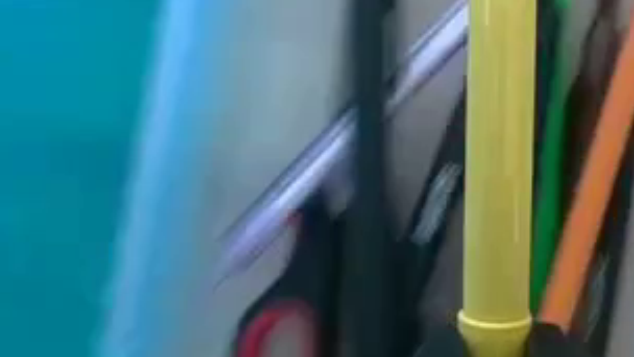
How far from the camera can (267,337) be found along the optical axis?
0.19 metres

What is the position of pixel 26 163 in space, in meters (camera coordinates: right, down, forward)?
(-0.095, -0.004, 0.247)

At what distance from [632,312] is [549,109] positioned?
5.9 centimetres

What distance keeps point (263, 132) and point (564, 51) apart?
91mm

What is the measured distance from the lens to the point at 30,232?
242mm

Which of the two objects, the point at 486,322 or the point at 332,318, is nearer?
the point at 486,322

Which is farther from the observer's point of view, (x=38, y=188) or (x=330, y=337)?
(x=38, y=188)

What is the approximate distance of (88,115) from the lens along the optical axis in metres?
0.24

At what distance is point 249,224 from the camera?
0.645ft

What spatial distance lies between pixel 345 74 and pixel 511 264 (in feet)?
0.39

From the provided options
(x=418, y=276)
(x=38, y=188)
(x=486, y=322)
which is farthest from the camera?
(x=38, y=188)

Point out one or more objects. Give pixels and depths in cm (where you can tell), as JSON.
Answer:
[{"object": "green pen", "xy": [555, 65], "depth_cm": 17.7}, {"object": "yellow pen", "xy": [503, 107], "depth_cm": 8.8}, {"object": "orange pencil", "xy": [614, 149]}, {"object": "shaft", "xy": [503, 322], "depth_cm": 8.9}]

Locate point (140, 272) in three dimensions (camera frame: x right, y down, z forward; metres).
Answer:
(-0.053, 0.030, 0.221)

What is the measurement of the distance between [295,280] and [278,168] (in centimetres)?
3.8

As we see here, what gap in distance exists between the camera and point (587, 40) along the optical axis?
7.04 inches

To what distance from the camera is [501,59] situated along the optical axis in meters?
0.09

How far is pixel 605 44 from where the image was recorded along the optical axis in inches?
6.94

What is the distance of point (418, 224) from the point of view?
18.2 cm
